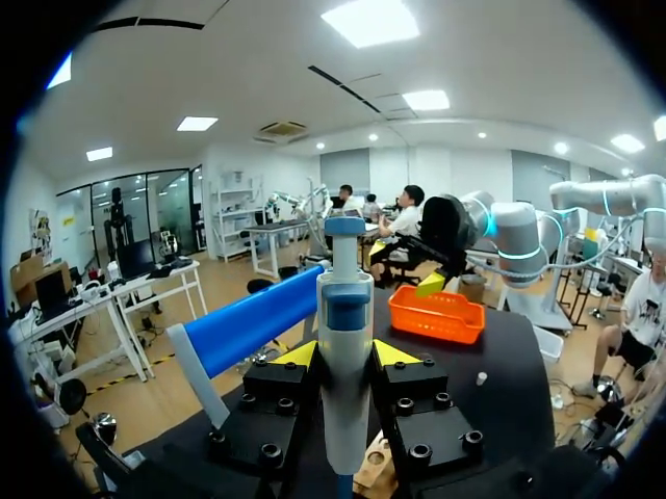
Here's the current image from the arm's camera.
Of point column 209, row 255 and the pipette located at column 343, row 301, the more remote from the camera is point column 209, row 255.
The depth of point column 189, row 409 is 0.9 m.
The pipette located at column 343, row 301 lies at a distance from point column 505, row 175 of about 5.6 m.
